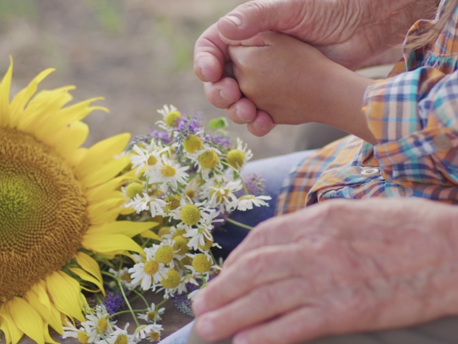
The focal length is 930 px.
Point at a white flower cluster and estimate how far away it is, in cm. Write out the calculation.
Location: (182, 213)
Edge pixels: (120, 343), (216, 120)
Span in pixels = √((216 - 120)² + (343 - 120)²) = 243 px
Physical span ≈ 17.7 cm
Depth = focal length × physical span / span in pixels = 930 × 17.7 / 243 = 67.7 cm
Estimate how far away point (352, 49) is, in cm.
75.3
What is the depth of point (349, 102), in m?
0.640
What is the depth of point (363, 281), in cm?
52.1
